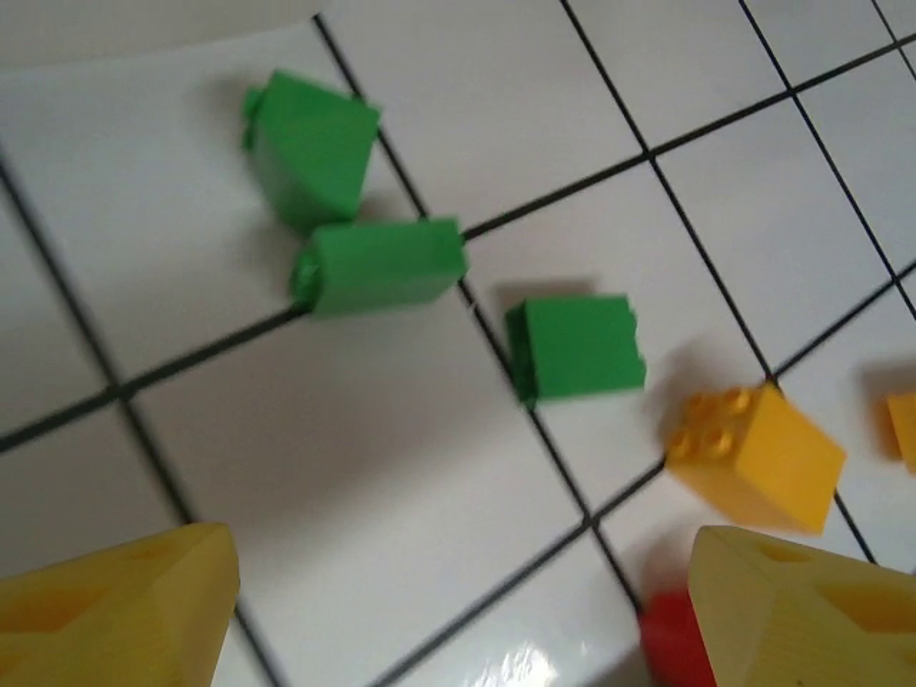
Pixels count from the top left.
Which side of the green plastic block at (358,268), right or left from the camera's view, is nearer to the green lego at (570,342) for a hand to reach in? -> right
Which side edge of the image does the green plastic block at (358,268) manage to be nearer to than the green lego at (570,342), right or left? -> left
